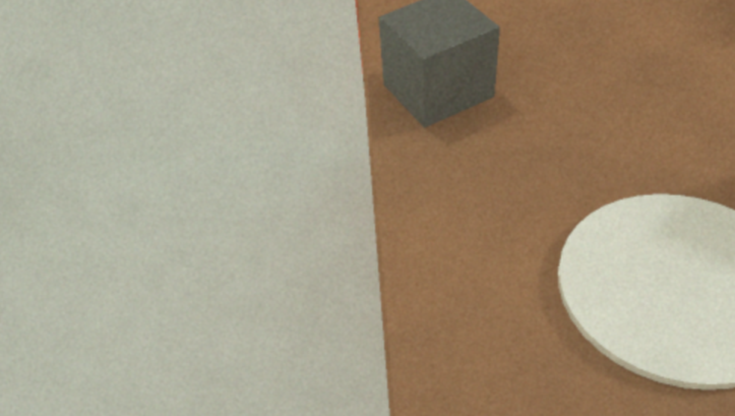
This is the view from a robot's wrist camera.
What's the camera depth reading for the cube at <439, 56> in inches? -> About 12.8 inches.
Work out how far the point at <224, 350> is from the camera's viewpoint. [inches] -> About 41.0 inches.
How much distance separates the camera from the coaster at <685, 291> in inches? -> About 10.7 inches.
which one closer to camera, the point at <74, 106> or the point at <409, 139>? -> The point at <409, 139>.
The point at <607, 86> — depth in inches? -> About 14.2 inches.
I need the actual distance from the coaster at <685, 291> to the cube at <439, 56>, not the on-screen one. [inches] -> About 5.7 inches.
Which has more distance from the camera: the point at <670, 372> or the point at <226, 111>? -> The point at <226, 111>.
